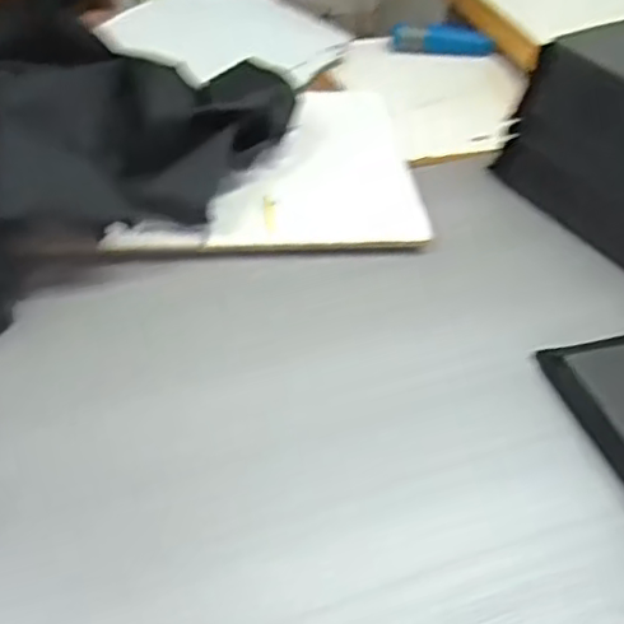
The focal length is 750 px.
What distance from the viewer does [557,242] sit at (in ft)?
2.839

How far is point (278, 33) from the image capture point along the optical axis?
114.2 cm

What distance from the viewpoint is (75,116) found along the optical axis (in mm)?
731

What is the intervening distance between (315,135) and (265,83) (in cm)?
10.1

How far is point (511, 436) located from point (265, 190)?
1.401 feet

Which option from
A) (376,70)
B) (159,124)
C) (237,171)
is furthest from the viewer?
(376,70)

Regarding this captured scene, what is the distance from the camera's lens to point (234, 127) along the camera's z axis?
0.817 metres

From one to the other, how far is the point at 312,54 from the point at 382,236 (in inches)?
16.77

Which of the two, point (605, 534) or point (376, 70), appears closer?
point (605, 534)

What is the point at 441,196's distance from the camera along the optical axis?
0.889m

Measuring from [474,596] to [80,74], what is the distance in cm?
77.2

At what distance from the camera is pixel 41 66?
738mm

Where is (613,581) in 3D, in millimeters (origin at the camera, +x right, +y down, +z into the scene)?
(359, 324, 880)

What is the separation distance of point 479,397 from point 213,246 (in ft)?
1.268

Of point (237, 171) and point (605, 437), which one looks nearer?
point (605, 437)

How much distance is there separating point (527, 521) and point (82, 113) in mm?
701

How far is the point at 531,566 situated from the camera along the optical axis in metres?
0.926

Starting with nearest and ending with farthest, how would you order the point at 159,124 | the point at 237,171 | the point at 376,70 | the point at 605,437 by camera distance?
1. the point at 605,437
2. the point at 159,124
3. the point at 237,171
4. the point at 376,70

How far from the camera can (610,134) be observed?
80.7cm

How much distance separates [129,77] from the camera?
30.68 inches

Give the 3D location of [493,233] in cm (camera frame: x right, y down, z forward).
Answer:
(20.6, -8.6, 86.8)

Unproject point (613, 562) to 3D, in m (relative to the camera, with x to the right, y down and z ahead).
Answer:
(0.359, 0.301, 0.880)
